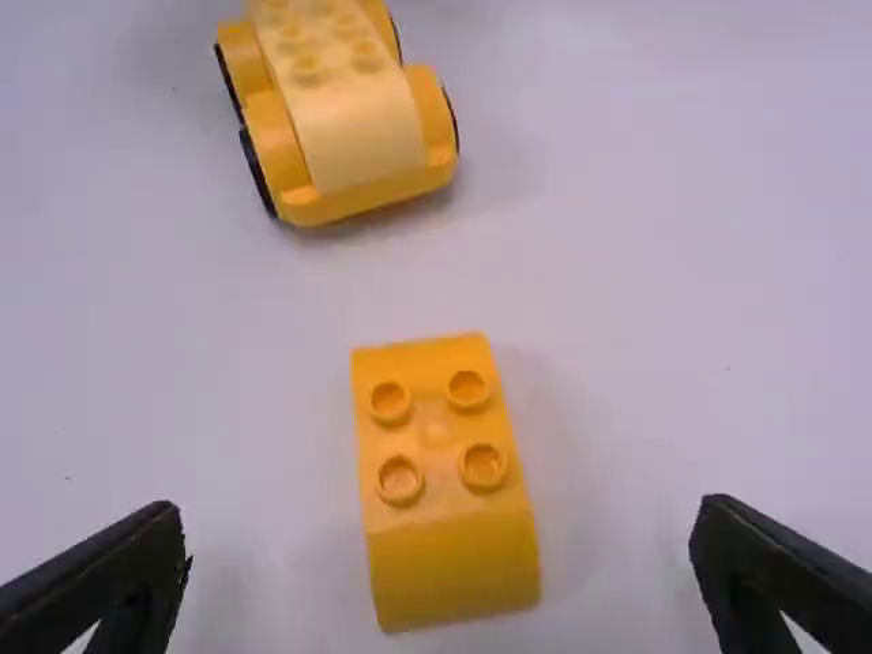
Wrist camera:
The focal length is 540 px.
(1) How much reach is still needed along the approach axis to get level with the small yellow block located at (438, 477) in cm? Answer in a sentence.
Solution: Moving straight along its axis, the tool tip reaches the level of the small yellow block located at (438, 477) after 1.0 cm.
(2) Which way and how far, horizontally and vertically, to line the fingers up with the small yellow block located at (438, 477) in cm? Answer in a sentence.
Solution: To aim the arm at the small yellow block located at (438, 477), jog it 0.1 cm left and 0.3 cm up.
